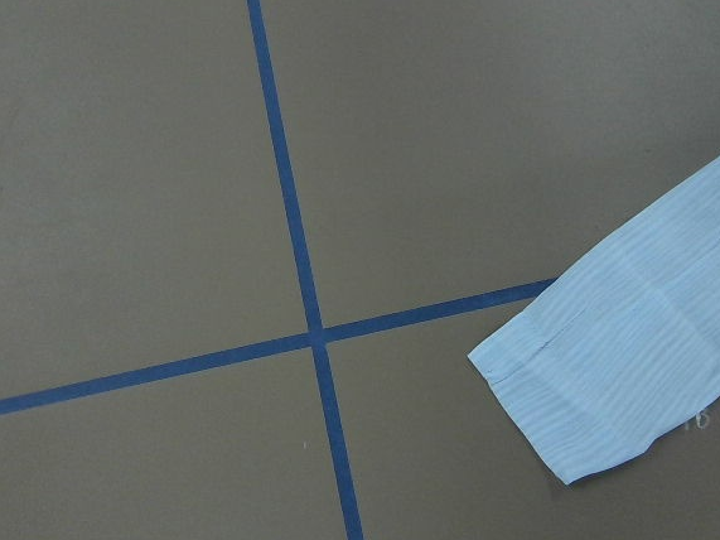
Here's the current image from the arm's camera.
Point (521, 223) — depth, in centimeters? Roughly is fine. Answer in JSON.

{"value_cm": 41}

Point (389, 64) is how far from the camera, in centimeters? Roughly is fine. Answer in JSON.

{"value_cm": 44}

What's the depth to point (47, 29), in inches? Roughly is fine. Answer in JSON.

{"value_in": 18}

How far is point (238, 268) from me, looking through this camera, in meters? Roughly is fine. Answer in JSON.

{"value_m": 0.41}

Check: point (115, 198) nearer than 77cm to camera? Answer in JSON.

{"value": true}

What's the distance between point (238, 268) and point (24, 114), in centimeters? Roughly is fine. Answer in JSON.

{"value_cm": 21}

